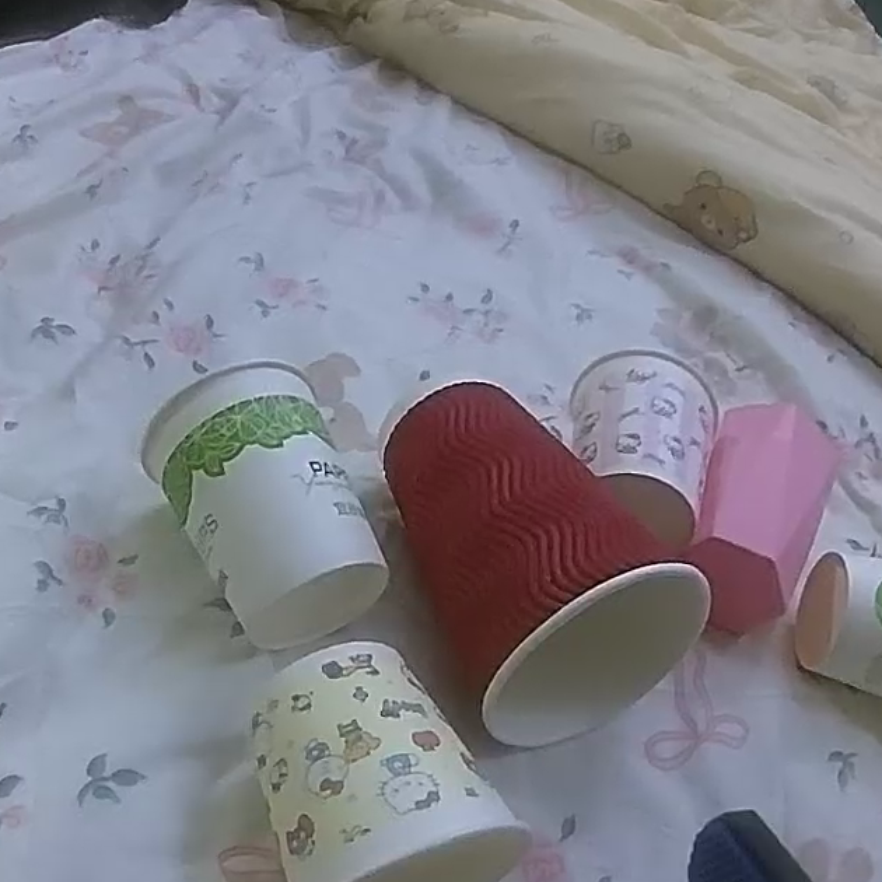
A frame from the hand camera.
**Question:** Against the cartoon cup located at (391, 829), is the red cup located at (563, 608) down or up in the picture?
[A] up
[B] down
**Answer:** A

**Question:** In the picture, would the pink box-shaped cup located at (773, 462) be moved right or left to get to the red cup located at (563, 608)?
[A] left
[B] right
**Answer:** A

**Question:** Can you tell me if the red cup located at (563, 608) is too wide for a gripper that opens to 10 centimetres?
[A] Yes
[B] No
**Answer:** B

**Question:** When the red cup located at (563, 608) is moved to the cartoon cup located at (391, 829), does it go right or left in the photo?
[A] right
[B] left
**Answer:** B

